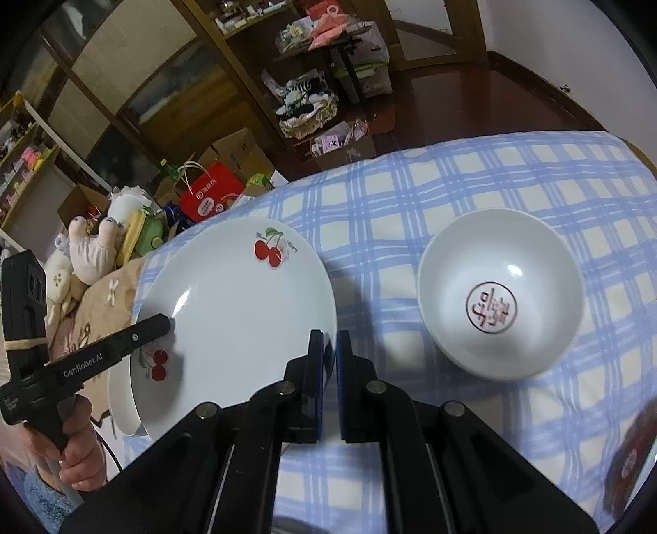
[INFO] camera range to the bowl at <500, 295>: 157 millimetres.
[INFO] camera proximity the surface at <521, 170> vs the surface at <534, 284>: The surface at <534, 284>.
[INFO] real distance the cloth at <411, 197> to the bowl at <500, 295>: 125 millimetres.
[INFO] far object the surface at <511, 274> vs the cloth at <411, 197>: The cloth at <411, 197>.
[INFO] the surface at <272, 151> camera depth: 1204 millimetres.
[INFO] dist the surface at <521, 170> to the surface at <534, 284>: 128 millimetres.
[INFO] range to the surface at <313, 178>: 317 millimetres.
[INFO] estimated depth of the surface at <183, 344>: 173 millimetres.
